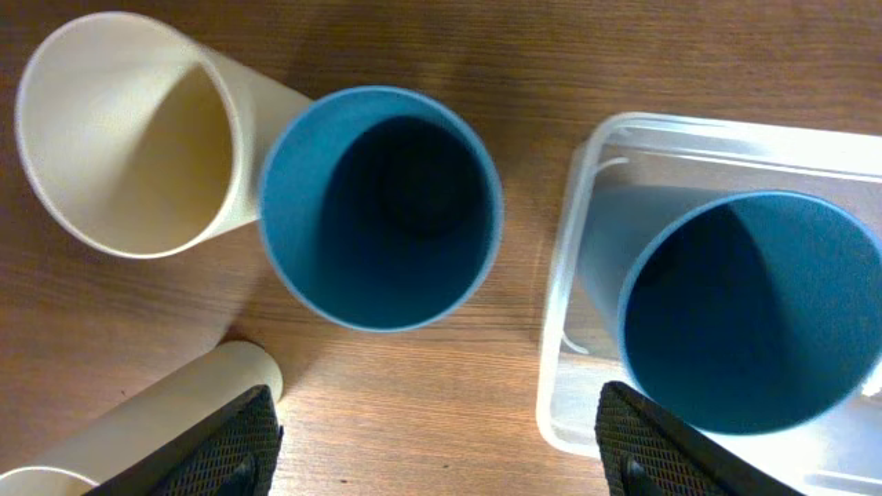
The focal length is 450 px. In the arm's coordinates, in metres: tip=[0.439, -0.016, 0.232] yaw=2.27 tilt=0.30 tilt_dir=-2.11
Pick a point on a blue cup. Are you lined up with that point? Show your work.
Blue cup: at (381, 188)
Going straight down, the gripper lands at: (459, 306)
Error right in the picture ~ -0.068 m
Error up in the picture ~ 0.036 m
Picture right, in the arm's axes = (cos(yaw), sin(yaw)) = (cos(2.27), sin(2.27)) = (-0.644, 0.765)
Picture up, in the arm's axes = (-sin(yaw), cos(yaw)) = (-0.765, -0.644)
Move = error right * picture right + error up * picture up = -0.068 * (-0.644, 0.765) + 0.036 * (-0.765, -0.644) = (0.016, -0.075) m
New position = tip + move = (0.439, -0.016) + (0.016, -0.075) = (0.455, -0.091) m
Length of the move = sqrt(0.016**2 + (-0.075)**2) = 0.077 m
Lined up (within 0.02 m)? 0.077 >= 0.02, so no
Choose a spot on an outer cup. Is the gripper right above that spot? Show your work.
Outer cup: at (152, 121)
Going straight down, the gripper lands at: (459, 306)
Error right in the picture ~ -0.163 m
Error up in the picture ~ 0.072 m
Picture right, in the arm's axes = (cos(yaw), sin(yaw)) = (cos(2.27), sin(2.27)) = (-0.644, 0.765)
Picture up, in the arm's axes = (-sin(yaw), cos(yaw)) = (-0.765, -0.644)
Move = error right * picture right + error up * picture up = -0.163 * (-0.644, 0.765) + 0.072 * (-0.765, -0.644) = (0.050, -0.171) m
New position = tip + move = (0.439, -0.016) + (0.050, -0.171) = (0.489, -0.187) m
Length of the move = sqrt(0.050**2 + (-0.171)**2) = 0.178 m
Lined up (within 0.02 m)? 0.178 >= 0.02, so no
